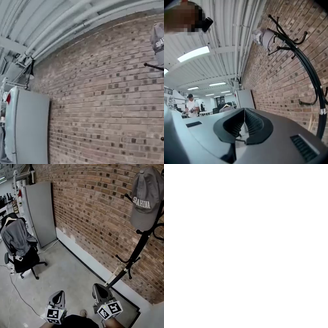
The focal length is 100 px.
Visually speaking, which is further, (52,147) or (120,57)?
(52,147)

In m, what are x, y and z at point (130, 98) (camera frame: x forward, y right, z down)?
(0.851, 0.442, 0.138)

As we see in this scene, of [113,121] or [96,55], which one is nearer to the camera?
[113,121]

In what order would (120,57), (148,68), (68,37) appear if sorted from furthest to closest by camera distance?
(68,37) > (120,57) > (148,68)

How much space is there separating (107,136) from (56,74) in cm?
143.3

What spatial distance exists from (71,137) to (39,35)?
6.060 ft

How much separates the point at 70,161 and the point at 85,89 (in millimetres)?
974

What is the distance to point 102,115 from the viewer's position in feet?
3.228

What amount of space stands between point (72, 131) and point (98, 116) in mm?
460

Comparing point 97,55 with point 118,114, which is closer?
point 118,114

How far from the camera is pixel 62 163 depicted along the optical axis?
45.60 inches

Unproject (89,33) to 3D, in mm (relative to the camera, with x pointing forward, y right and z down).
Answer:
(1679, 95, -787)

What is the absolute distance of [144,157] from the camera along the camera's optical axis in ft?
1.793

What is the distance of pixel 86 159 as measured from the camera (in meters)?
0.928

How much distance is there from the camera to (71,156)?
109.2 centimetres

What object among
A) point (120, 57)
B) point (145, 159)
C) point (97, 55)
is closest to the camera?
point (145, 159)

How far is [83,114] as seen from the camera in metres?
1.173

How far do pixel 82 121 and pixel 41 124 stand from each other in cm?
71.7

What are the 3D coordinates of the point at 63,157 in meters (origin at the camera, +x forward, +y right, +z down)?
(1.187, -0.334, 1.015)

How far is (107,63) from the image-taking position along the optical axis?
3.927 feet

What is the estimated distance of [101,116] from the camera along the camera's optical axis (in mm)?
995

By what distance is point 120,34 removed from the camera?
1232 millimetres

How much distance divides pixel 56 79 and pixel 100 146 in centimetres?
134.7
